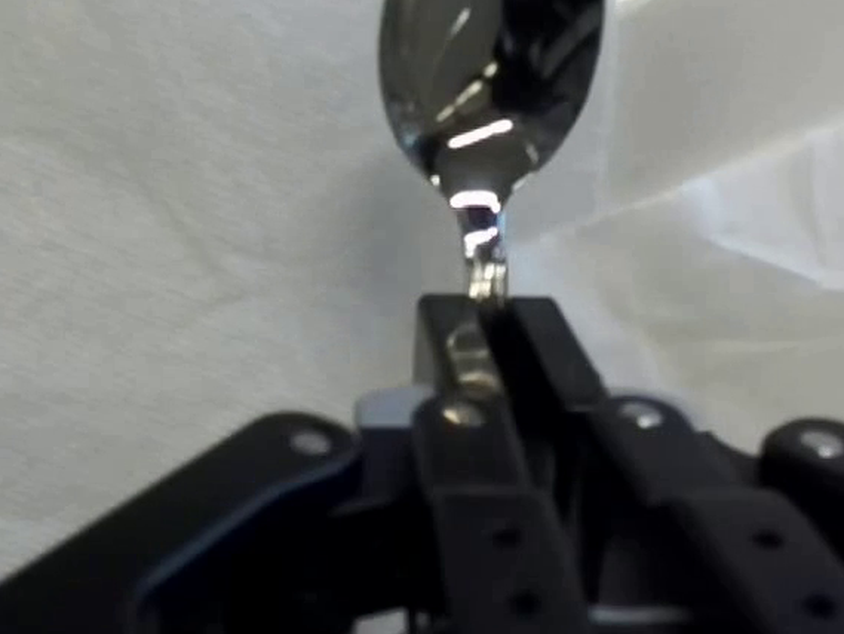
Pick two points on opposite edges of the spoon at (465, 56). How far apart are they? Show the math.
Actual span: about 3.3 cm
Edge pixels: (380, 40), (592, 81)
Span in the image = sqrt((592 - 380)^2 + (81 - 40)^2) = 216 px
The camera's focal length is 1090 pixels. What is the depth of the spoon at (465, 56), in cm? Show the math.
Depth = focal length * actual span / span in the image = 1090 * 3.3 / 216 = 16.7 cm
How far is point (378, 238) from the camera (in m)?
0.203
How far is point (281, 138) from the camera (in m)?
0.202
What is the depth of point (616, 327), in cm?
20.6
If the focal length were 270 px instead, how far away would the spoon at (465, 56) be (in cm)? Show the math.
Depth = focal length * actual span / span in the image = 270 * 3.3 / 216 = 4.1 cm
